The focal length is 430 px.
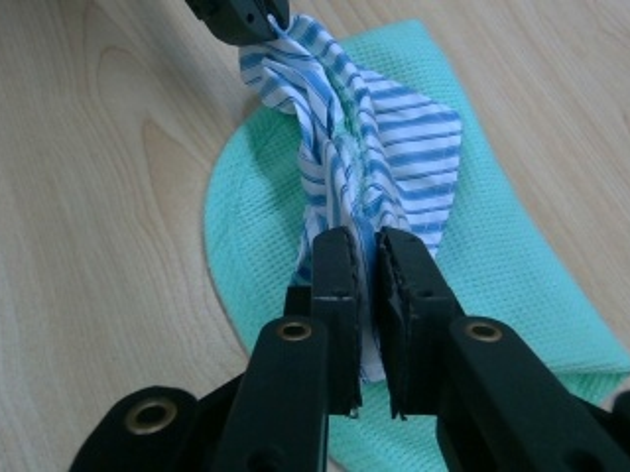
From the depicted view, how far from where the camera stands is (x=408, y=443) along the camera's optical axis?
5.67 inches

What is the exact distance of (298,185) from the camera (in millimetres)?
176

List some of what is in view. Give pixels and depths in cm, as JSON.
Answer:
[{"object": "green cloth", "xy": [520, 286], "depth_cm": 16.8}]

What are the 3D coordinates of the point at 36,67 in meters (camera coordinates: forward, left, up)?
(0.182, 0.117, 0.071)

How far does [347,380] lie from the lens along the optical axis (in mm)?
75

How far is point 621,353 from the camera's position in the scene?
0.169 meters

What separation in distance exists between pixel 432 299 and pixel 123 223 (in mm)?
130

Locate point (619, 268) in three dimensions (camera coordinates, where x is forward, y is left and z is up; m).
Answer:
(0.189, -0.138, -0.015)

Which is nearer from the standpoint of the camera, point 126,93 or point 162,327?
point 162,327

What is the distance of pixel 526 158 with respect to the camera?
0.673 ft

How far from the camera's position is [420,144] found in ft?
0.568

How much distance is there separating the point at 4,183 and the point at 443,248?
169 millimetres

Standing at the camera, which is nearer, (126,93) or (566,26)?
(126,93)

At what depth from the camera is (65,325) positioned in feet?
0.479

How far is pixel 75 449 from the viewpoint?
5.23 inches

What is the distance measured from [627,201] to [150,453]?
0.773ft

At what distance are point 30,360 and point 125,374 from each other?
0.030 metres

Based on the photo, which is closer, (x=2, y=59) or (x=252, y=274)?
(x=252, y=274)
